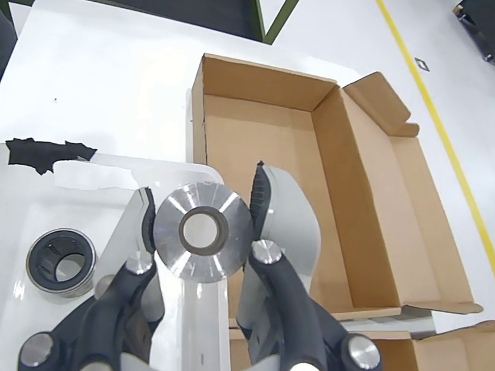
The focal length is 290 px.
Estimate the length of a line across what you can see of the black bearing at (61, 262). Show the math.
True size ~ 5.2 cm
Edge pixels: (61, 229), (61, 293)
Size in pixels = 293 - 229 = 64 px
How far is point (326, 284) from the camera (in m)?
0.356
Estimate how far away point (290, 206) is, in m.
0.103
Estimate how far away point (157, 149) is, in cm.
36.9
